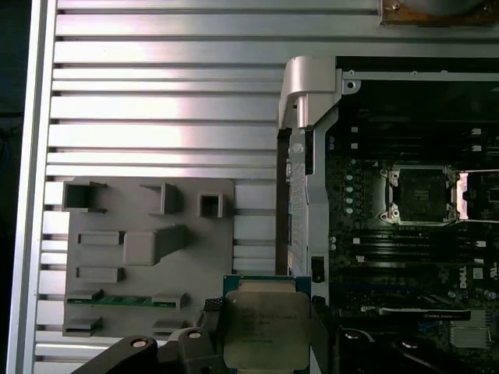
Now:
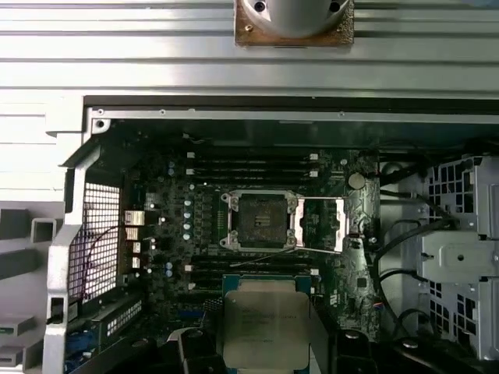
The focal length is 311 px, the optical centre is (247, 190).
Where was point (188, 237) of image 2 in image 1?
[351, 211]
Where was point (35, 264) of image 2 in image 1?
[185, 241]
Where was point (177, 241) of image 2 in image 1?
[336, 215]
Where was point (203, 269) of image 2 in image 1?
[364, 243]
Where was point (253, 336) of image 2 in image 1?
moved
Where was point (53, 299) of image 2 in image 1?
[313, 258]
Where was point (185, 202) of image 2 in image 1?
[347, 177]
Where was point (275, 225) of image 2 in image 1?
[434, 199]
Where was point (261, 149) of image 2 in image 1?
[418, 125]
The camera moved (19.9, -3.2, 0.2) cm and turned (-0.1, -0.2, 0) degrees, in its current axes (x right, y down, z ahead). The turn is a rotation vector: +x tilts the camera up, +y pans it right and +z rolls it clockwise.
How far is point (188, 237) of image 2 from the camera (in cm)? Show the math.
Same point in image 1: (351, 211)
Lens distortion: small
With the camera's turn undone = (351, 211) rotated by (0.1, 0.2, 0) degrees = (352, 210)
Parallax in x = 352 - 188 = 164 px
Pixels from centre = 352 - 247 = 105 px
Depth = (focal length * move right - pixels from centre * move ahead) / parallax = (311 * 19.9 - 105 * 0.2) / 164 = (6188.9 - 21) / 164 = 6167.9 / 164 = 37.6 cm
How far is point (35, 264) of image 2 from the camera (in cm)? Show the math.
Same point in image 1: (185, 241)
Lens distortion: small
With the camera's turn undone = (185, 241) rotated by (0.1, 0.2, 0) degrees = (186, 240)
Parallax in x = 186 - 35 = 151 px
Pixels from centre = 186 - 247 = -61 px
Depth = (focal length * move right - pixels from centre * move ahead) / parallax = (311 * 19.9 - (-61) * 0.2) / 151 = (6188.9 - (-12.2)) / 151 = 6201.1 / 151 = 41.1 cm
